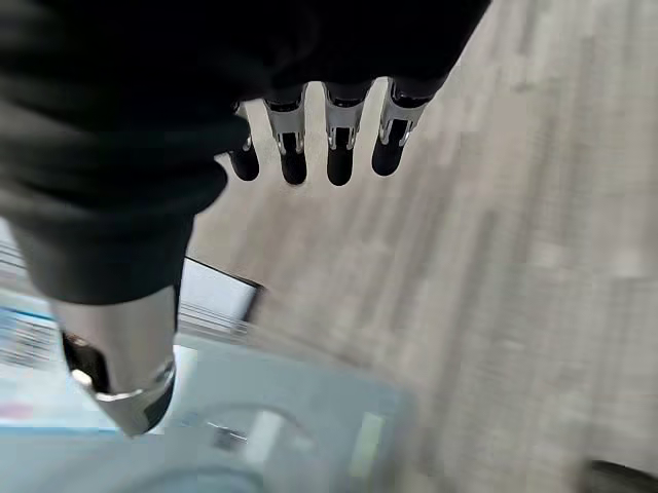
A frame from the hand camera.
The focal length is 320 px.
### Quick one: the point at 610,319 or the point at 251,376, which is farther out from the camera?
(A) the point at 610,319
(B) the point at 251,376
(A) the point at 610,319

### Kindly provide the distance between the point at 596,270 and the point at 610,319.
(A) 46 millimeters
(B) 24 millimeters
(C) 88 millimeters
(D) 12 millimeters
(C) 88 millimeters

### What is the distance between the camera and the point at 557,238?
(A) 617 millimeters
(B) 177 millimeters
(C) 330 millimeters
(D) 94 millimeters
(A) 617 millimeters

### Checking: how far is the point at 557,238 from the point at 251,376?
(A) 1333 millimeters
(B) 631 millimeters
(B) 631 millimeters

### From the camera, how far is the point at 540,458?
(A) 340 millimeters
(B) 507 millimeters
(B) 507 millimeters

